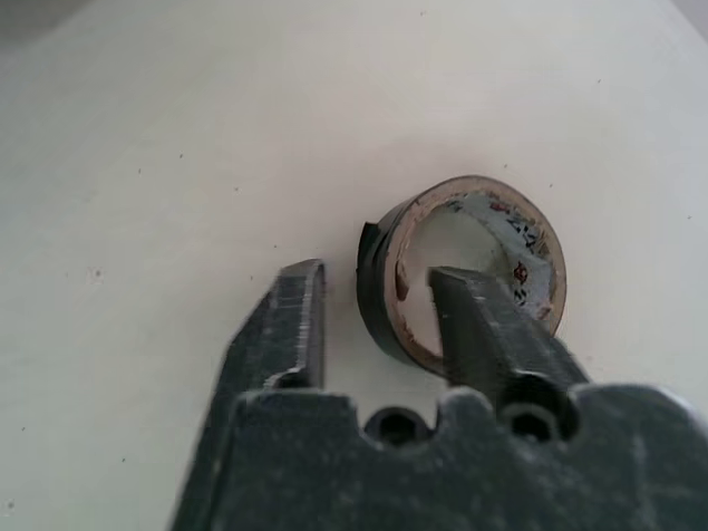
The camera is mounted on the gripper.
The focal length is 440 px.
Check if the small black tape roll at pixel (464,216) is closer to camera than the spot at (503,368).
no
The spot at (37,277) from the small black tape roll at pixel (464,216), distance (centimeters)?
The distance separating the spot at (37,277) and the small black tape roll at pixel (464,216) is roughly 10.8 cm.
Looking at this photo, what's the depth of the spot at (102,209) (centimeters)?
The distance between the lens and the spot at (102,209) is 9.8 cm.
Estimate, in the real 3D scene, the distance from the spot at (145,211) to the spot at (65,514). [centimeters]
The segment joining the spot at (145,211) and the spot at (65,514) has a length of 6.6 cm.
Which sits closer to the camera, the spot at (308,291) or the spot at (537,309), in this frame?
Measured from the camera, the closer of the spot at (308,291) and the spot at (537,309) is the spot at (308,291).
